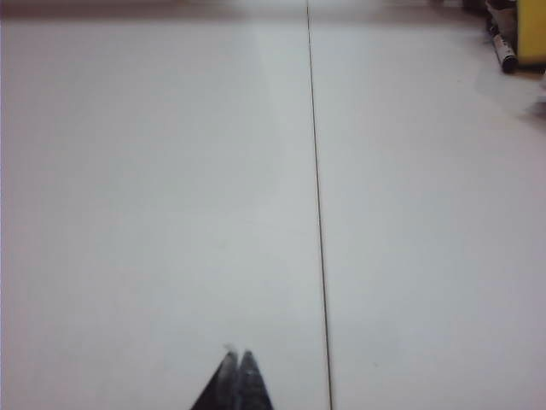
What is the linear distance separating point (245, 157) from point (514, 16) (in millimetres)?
372

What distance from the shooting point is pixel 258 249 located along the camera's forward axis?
24.5 centimetres

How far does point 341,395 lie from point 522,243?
0.513ft

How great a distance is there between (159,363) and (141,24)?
48.0 cm

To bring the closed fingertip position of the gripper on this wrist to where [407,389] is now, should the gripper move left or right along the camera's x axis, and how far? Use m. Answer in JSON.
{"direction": "right", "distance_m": 0.070}

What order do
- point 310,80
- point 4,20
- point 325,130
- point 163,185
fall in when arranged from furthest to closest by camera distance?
1. point 4,20
2. point 310,80
3. point 325,130
4. point 163,185

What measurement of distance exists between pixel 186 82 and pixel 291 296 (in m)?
0.28

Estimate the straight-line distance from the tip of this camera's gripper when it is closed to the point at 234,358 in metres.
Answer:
0.008

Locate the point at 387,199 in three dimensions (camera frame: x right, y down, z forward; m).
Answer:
(0.079, -0.003, 0.278)

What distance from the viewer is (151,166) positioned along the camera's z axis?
30.5 cm

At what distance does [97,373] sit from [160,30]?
45.2cm

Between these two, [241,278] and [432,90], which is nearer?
[241,278]

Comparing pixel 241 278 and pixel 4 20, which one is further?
pixel 4 20

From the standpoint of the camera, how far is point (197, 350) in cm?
19.8

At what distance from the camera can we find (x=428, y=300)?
0.716ft

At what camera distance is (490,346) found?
199 mm

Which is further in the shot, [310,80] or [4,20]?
[4,20]

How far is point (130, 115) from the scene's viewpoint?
35.9 cm

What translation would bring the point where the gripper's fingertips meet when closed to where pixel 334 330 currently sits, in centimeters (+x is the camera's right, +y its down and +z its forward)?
(3.9, 3.0, 10.9)

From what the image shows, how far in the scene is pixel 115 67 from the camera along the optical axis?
0.43 meters

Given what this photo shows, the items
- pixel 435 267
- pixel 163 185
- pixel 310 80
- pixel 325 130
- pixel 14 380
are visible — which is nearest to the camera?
pixel 14 380

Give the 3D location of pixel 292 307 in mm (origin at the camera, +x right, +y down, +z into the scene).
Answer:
(8, 57, 215)

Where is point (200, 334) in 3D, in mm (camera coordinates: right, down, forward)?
(-41, 68, 204)

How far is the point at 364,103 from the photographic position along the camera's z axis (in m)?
0.38

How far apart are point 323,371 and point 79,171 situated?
0.23 m

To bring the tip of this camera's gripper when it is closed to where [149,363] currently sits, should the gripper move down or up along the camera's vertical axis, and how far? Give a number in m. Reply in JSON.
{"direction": "down", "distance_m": 0.042}

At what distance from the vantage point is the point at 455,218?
0.868 feet
